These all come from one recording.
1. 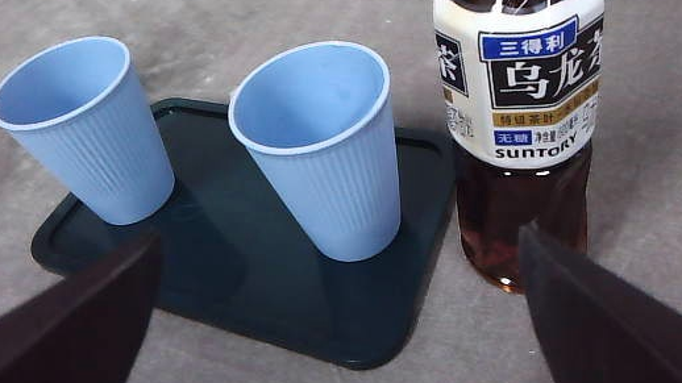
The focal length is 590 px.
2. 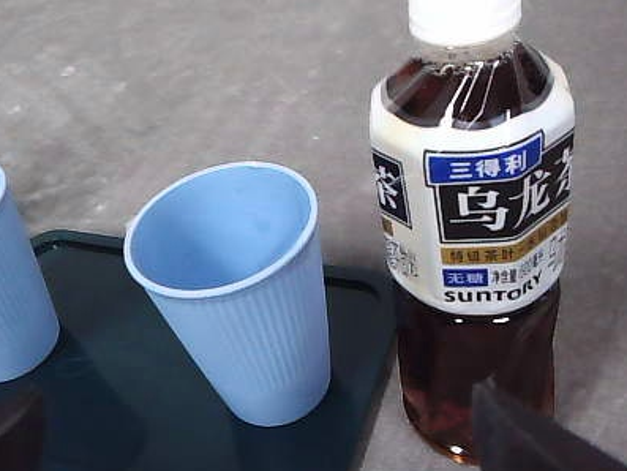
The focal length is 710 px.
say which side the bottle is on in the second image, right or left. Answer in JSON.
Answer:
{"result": "right"}
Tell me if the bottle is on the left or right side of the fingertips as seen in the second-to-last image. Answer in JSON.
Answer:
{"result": "right"}
